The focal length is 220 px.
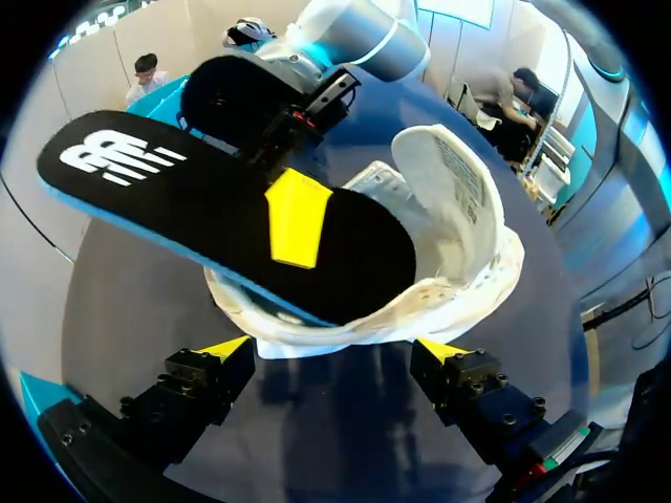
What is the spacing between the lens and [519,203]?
0.276m

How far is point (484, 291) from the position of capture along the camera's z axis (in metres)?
0.153

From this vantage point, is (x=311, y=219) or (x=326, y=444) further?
(x=326, y=444)

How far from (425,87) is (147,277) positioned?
0.865 meters

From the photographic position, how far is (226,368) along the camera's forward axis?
0.078 metres

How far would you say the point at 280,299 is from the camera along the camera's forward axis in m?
0.087

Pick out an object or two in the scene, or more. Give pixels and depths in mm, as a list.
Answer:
- insole (231,209): 80 mm

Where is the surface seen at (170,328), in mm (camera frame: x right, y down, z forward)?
(-183, 80, 190)

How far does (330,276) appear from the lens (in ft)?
0.344

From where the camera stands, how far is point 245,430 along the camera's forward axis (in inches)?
5.74

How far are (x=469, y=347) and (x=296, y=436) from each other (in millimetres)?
185

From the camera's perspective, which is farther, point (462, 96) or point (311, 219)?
point (462, 96)

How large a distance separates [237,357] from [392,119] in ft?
1.538

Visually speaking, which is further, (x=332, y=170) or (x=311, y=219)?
(x=332, y=170)

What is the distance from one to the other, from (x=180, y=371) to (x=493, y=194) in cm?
13.2

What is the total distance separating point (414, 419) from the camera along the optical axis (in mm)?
151

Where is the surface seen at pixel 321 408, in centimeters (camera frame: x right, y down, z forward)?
(-1.1, 13.2, 16.0)

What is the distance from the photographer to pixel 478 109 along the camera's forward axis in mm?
1240
